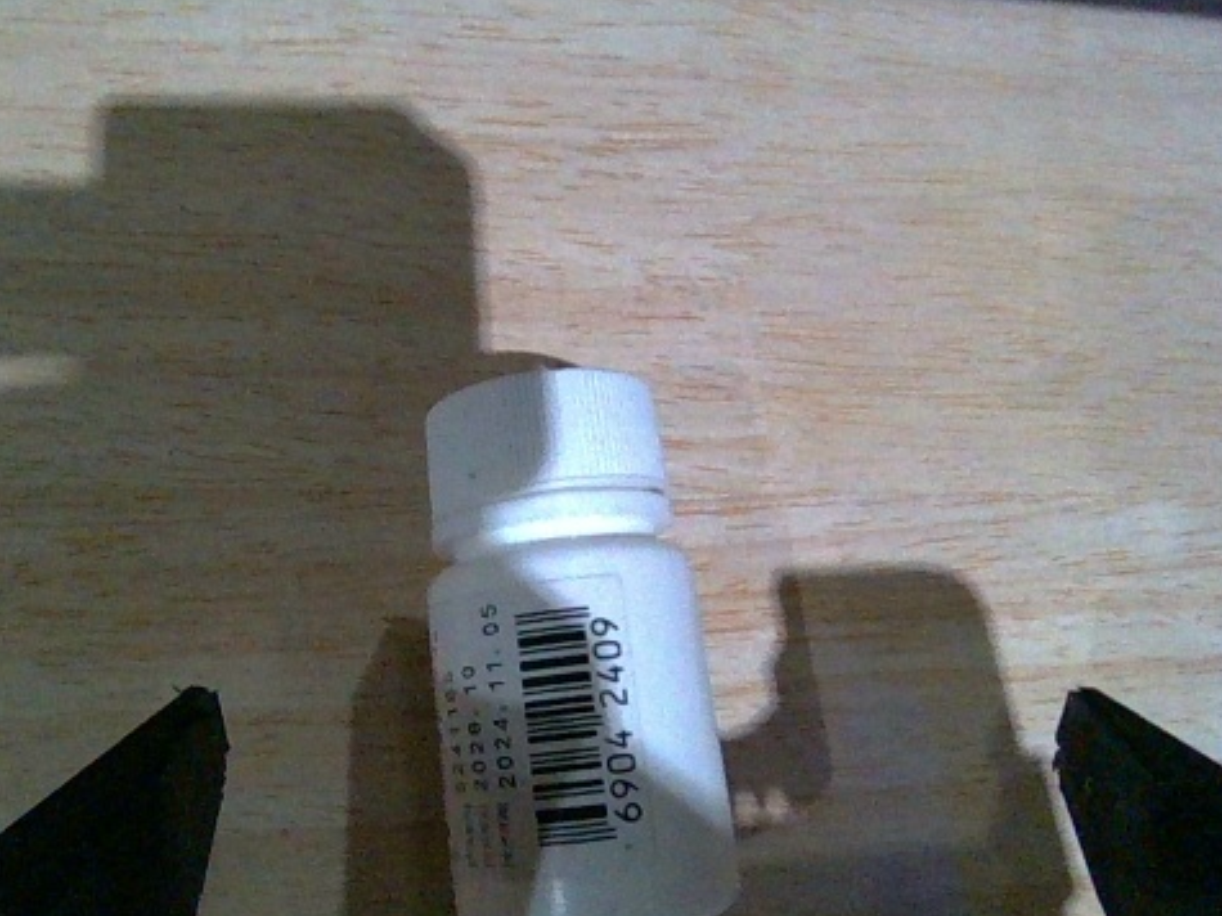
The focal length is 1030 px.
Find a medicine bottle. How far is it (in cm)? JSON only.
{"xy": [572, 665], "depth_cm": 9.7}
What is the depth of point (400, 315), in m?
0.134
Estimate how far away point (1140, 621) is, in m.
0.138
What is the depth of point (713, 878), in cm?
9.7
